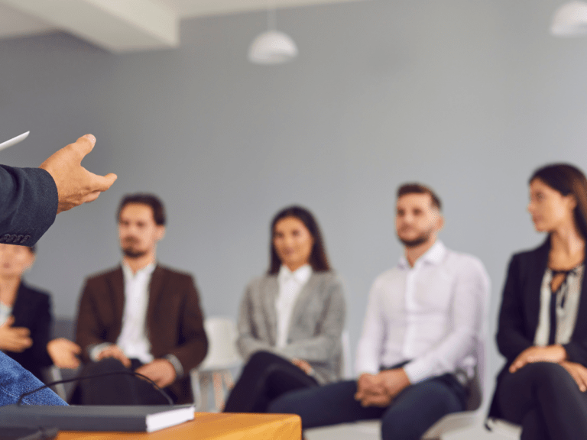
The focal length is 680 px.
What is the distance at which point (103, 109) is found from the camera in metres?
5.40

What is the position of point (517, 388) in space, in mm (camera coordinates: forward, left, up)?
(2462, -792, -598)

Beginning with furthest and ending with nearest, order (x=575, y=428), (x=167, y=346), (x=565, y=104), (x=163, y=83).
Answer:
(x=163, y=83) → (x=565, y=104) → (x=167, y=346) → (x=575, y=428)

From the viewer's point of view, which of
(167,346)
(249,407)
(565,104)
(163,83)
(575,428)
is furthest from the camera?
(163,83)

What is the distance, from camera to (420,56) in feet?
15.6

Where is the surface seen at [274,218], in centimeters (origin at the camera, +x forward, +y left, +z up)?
(369, 10, 1)

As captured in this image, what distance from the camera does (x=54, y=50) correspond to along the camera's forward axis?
553cm

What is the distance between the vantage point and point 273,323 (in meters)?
3.50

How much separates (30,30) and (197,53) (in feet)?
5.01

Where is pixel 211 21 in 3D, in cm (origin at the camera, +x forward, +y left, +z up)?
(521, 63, 151)

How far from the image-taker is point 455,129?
4.64m

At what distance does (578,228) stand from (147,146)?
340cm

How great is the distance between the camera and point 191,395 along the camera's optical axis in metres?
3.43

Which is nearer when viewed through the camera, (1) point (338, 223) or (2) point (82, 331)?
(2) point (82, 331)

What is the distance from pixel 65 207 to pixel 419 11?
4295mm

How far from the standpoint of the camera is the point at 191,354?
3328 millimetres

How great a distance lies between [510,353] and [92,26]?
3540 mm

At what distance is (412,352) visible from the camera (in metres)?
3.11

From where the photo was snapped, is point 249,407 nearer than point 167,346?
Yes

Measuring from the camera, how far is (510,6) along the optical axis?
4597mm

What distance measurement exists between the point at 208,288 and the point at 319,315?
1.82 metres

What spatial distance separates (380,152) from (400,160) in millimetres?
149

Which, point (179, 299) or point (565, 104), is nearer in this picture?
point (179, 299)
